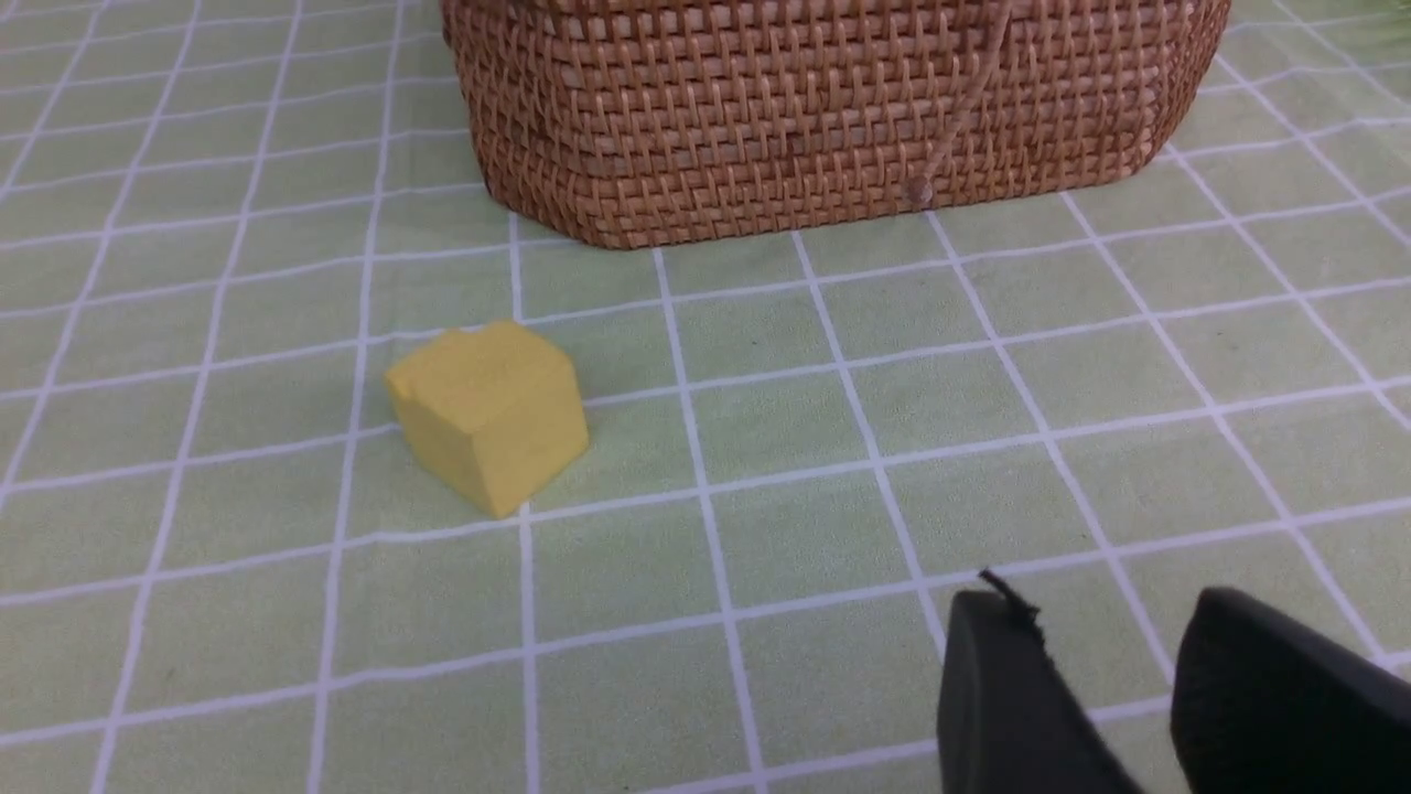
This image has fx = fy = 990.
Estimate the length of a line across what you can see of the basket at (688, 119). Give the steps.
Actual size ≈ 24.3 cm
Edges: (470, 124), (1176, 124)
Size in the image = 1176 − 470 = 706 px
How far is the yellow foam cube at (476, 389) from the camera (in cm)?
26.1
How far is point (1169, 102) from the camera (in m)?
0.336
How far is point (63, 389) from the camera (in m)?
0.306
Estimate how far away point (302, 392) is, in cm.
29.9
